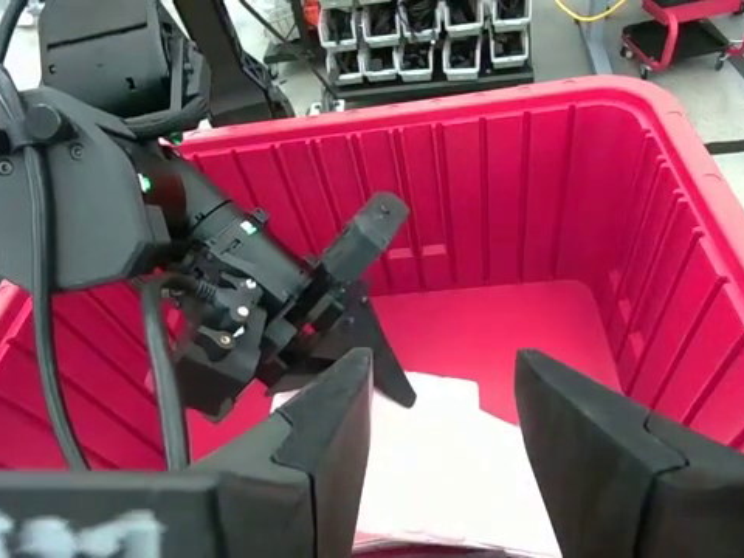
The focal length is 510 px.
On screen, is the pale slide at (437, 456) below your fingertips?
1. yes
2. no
1

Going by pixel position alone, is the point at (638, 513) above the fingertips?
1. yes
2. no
2

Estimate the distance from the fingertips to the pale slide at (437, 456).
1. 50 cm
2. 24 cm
2

